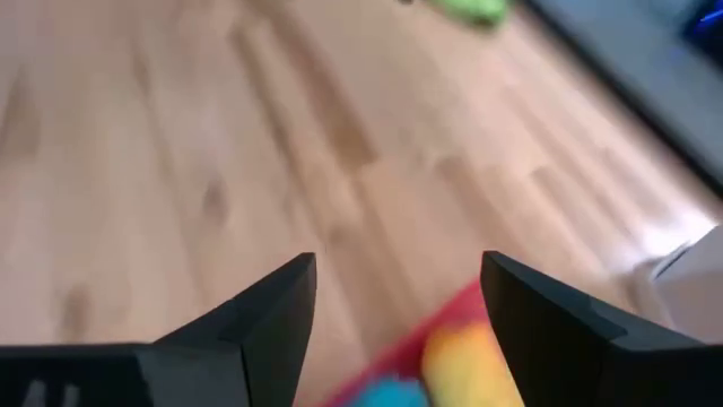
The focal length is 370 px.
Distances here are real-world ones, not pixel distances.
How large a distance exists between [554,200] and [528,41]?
26.2cm

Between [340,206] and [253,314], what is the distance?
0.253 meters

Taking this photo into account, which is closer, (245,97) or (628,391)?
(628,391)

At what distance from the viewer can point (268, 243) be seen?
0.293 meters

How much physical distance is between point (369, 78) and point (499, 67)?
172mm

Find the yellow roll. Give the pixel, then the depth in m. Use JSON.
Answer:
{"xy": [475, 353], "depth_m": 0.227}

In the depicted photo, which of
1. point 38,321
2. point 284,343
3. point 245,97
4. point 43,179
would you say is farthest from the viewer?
point 245,97

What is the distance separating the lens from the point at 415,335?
0.271 metres

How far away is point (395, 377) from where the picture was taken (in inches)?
9.96

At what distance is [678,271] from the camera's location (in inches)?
11.71

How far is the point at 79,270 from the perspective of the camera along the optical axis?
10.27 inches

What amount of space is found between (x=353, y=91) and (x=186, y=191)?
0.198 meters

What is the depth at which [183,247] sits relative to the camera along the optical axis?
0.281 m

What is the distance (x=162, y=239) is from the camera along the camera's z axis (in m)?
0.282

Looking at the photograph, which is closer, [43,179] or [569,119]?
[43,179]

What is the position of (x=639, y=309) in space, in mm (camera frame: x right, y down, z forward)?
(233, 89, 309)

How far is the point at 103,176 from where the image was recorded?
30.3 centimetres

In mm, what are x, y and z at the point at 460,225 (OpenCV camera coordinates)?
(84, 18, 328)
